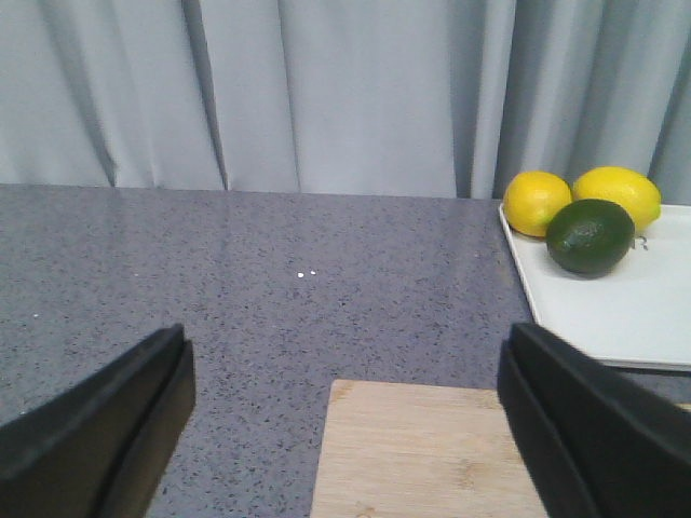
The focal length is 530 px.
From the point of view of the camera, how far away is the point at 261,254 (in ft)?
1.72

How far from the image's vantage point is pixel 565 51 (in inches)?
22.56

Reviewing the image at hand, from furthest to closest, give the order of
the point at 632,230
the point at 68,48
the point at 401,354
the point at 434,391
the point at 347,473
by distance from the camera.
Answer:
the point at 68,48 > the point at 632,230 > the point at 401,354 > the point at 434,391 > the point at 347,473

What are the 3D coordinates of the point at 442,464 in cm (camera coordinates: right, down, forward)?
(5.3, 12.7, 29.6)

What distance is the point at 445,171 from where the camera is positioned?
63.1cm

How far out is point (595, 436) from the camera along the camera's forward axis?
0.257 feet

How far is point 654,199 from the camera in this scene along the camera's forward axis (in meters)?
0.52

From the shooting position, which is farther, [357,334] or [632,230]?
[632,230]

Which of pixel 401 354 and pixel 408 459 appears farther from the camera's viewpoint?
pixel 401 354

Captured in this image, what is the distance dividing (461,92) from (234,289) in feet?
1.09

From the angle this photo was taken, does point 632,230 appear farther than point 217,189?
No

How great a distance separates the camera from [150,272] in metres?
0.49

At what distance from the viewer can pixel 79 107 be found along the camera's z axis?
2.011 feet

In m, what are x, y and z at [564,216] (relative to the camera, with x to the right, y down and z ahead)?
(0.196, -0.017, 0.479)

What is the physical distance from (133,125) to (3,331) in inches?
11.27

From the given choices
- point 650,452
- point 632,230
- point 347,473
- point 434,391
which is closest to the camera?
point 650,452

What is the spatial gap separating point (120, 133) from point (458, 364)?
472 millimetres

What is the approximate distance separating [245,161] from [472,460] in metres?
0.44

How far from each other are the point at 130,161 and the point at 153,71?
0.12m

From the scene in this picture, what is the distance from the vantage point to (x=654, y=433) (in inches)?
2.67

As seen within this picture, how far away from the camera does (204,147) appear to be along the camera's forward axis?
2.056 ft

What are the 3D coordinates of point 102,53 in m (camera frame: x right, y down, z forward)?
(-0.265, -0.197, 0.579)

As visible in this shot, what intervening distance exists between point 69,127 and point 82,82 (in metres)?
0.06
